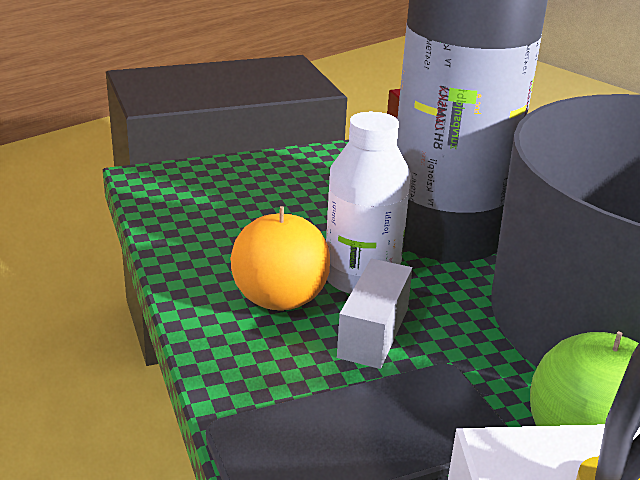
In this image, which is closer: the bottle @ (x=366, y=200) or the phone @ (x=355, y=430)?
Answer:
The phone
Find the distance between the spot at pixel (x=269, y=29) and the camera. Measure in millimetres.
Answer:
3381 mm
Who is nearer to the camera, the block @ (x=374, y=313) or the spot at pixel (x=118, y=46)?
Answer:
The block @ (x=374, y=313)
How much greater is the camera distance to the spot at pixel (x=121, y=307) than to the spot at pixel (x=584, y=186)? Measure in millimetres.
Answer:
1439 mm
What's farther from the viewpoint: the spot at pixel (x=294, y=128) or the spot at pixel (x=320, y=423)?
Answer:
The spot at pixel (x=294, y=128)
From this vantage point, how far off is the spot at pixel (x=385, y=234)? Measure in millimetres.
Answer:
540 mm
